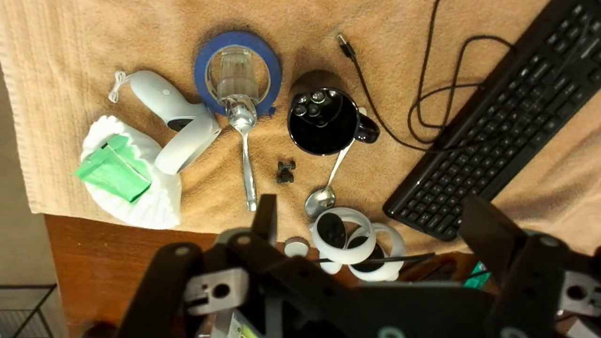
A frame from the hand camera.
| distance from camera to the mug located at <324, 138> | 42 cm. |
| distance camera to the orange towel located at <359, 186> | 53 cm. |
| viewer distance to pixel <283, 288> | 9 cm. |
